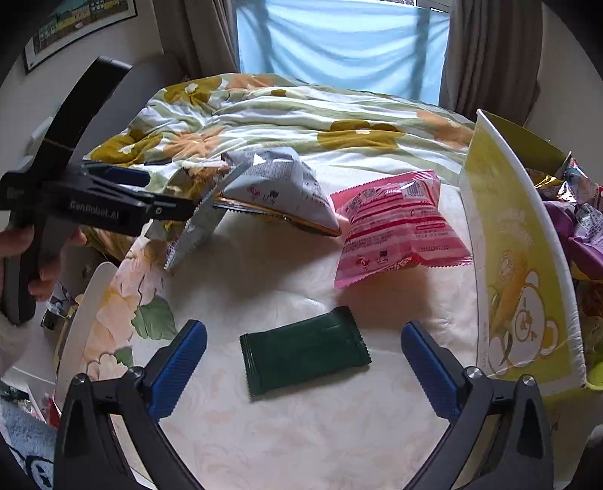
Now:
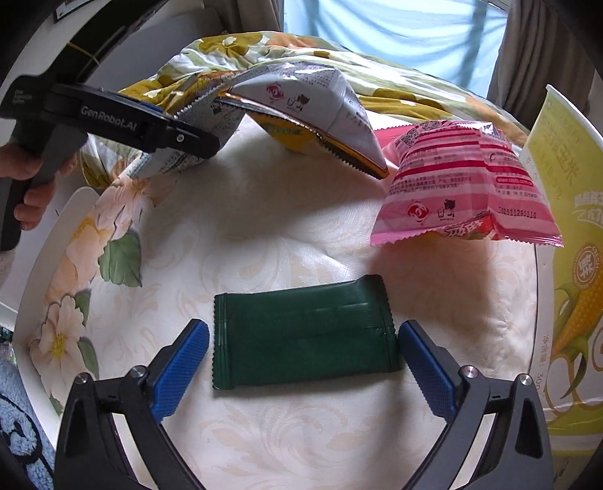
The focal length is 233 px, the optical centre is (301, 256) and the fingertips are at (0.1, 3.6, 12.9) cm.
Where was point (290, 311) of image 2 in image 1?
[292, 338]
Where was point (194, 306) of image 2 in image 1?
[225, 345]
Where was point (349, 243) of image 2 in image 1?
[321, 288]
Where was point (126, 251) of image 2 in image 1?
[157, 313]
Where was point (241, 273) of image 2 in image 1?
[254, 319]
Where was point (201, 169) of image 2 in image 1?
[205, 245]
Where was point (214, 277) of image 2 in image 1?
[236, 325]
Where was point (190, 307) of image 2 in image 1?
[222, 346]
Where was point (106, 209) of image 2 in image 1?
[126, 278]
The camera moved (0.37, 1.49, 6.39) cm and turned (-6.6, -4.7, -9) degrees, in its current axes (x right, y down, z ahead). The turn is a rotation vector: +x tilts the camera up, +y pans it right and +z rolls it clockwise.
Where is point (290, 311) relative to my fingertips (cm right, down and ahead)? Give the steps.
Same point in image 1: (292, 338)
Lens distortion: too large to triangulate
Depth ≈ 10.9 cm
Right of the camera = (x − centre x) × depth / focal length = (290 − 301) × 10.9 / 233 = -0.5 cm
Down from the camera = (y − centre y) × depth / focal length = (311 − 256) × 10.9 / 233 = 2.6 cm
Offset = (right, down, depth) − fingertips = (-0.5, 2.6, 10.9) − (0.1, 3.6, 12.9) = (-0.6, -1.0, -2.0) cm
Between the fingers? maybe
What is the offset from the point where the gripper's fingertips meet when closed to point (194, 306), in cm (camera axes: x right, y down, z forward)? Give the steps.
Same point in image 1: (225, 345)
Lens distortion: small
Corrected for the turn = (225, 345) rotated by (6.6, 4.7, 9) degrees = (238, 303)
Parallax in x = 238 − 194 = 44 px
Pixels from centre = 238 − 301 = -63 px
Depth = (focal length × move right − pixels from centre × move ahead) / parallax = (233 × 0.37 − (-63) × 6.39) / 44 = (86.21 − (-402.57)) / 44 = 488.78 / 44 = 11.1 cm
Right of the camera ≈ -5.6 cm
Down from the camera ≈ 2.6 cm
Offset = (right, down, depth) − fingertips = (-5.6, 2.6, 11.1) − (0.1, 3.6, 12.9) = (-5.7, -1.0, -1.8) cm
Between the fingers? no
